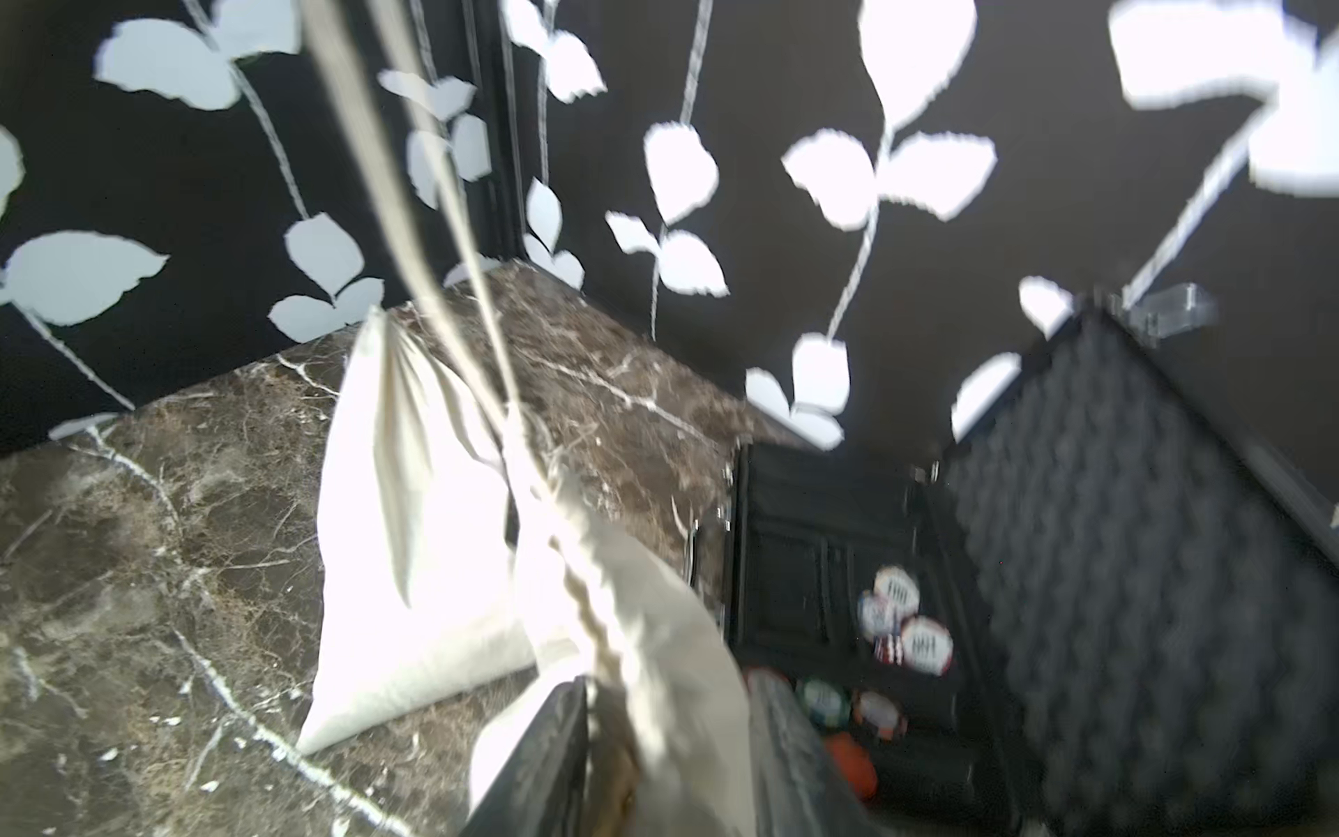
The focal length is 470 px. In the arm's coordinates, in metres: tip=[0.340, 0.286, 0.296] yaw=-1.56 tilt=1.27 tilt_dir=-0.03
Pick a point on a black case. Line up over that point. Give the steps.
Black case: pixel (1118, 547)
Spot straight below the gripper: below the image
Gap right in the image ≈ 0.306 m
Gap up in the image ≈ 0.137 m
Image right, in the arm's axes = (cos(yaw), sin(yaw)) = (cos(-1.56), sin(-1.56)) = (0.011, -1.000)
Image up, in the arm's axes = (-sin(yaw), cos(yaw)) = (1.000, 0.011)
Move = gap right × image right + gap up × image up = 0.306 × (0.011, -1.000) + 0.137 × (1.000, 0.011) = (0.140, -0.304) m
Goal = tip + move = (0.340, 0.286) + (0.140, -0.304) = (0.480, -0.018) m
Distance to move = √(0.140² + (-0.304)²) = 0.335 m
Lined up already (within 0.02 m)? 0.335 ≥ 0.02, so no
